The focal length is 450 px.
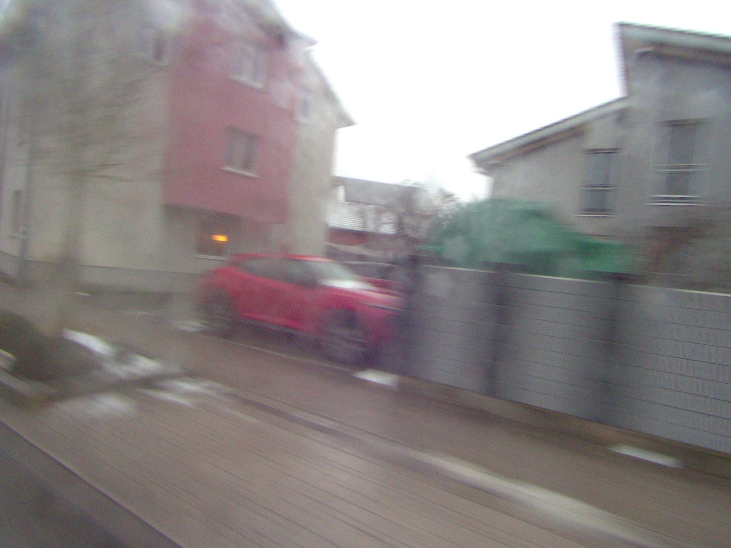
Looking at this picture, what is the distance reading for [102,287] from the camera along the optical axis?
1347cm

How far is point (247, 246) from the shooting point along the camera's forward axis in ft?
54.3

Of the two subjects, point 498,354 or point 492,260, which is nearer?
point 498,354

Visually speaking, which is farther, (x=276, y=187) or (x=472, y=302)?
(x=276, y=187)

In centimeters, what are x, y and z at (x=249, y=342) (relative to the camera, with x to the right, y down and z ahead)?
(-201, 115, 791)

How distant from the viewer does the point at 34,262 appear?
12.3m

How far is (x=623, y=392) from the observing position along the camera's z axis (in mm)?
4232

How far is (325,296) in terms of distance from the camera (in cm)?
716

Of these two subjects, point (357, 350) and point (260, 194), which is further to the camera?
point (260, 194)

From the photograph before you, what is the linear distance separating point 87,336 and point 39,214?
8840 millimetres

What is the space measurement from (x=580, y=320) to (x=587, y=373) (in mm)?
518

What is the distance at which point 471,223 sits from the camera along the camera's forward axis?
6575mm

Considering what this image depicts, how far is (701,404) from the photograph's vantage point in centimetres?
392

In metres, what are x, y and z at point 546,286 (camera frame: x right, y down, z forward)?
(1.93, 0.13, 4.73)

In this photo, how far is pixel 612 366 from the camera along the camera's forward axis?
430cm

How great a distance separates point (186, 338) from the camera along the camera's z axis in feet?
25.9

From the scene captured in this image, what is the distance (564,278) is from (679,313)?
1585 mm

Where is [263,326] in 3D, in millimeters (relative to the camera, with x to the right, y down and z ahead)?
(-1728, 865, 7713)

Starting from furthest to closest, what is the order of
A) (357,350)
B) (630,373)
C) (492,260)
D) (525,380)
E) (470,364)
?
(357,350) → (492,260) → (470,364) → (525,380) → (630,373)

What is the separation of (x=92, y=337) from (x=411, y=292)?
4.13 m

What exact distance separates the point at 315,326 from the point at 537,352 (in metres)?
3.62

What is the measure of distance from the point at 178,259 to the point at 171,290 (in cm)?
99

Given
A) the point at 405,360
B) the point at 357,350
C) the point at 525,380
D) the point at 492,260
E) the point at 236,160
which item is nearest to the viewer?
the point at 525,380
